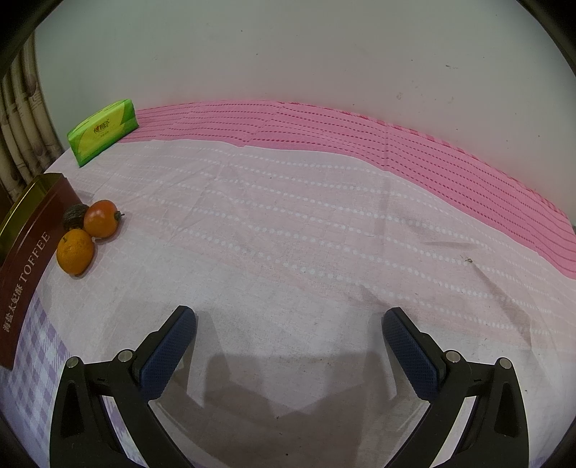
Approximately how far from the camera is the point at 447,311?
105 mm

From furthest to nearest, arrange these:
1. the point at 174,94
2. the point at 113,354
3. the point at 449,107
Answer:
the point at 174,94, the point at 449,107, the point at 113,354

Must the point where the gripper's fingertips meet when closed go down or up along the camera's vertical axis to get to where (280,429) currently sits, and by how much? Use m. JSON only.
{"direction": "down", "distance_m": 0.046}

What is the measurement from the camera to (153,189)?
0.570ft

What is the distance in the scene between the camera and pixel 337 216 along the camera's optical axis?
149 millimetres

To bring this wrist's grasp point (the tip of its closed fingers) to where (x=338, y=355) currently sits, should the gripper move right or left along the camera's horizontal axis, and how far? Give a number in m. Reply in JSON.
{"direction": "right", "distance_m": 0.022}

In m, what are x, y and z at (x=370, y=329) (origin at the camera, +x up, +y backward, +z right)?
(-0.043, -0.103, 0.042)

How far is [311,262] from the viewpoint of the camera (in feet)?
0.42

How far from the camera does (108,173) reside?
20.1 centimetres

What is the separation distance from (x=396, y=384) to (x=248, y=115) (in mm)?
325

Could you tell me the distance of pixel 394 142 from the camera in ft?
0.73

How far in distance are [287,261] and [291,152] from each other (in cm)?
11.9

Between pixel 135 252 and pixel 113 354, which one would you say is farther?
pixel 135 252

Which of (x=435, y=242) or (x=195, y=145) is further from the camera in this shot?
(x=195, y=145)

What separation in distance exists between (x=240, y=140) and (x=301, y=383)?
229 millimetres

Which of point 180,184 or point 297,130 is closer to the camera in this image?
point 180,184

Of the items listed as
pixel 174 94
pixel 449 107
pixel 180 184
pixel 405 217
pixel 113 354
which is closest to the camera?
pixel 113 354

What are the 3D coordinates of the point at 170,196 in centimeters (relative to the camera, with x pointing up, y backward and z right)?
(4.3, -16.6, -10.2)

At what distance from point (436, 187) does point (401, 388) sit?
7.12 inches

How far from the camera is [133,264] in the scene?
127 millimetres

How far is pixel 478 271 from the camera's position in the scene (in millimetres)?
117

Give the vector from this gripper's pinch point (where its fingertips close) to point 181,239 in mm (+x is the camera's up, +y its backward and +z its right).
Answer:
(41, -10, -75)

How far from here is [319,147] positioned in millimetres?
203

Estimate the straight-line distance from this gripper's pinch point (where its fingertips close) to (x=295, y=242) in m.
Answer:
0.04

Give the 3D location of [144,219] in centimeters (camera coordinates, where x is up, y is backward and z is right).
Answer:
(2.2, -15.1, -11.8)

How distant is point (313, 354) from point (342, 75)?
1.054ft

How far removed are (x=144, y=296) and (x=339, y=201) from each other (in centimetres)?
14.8
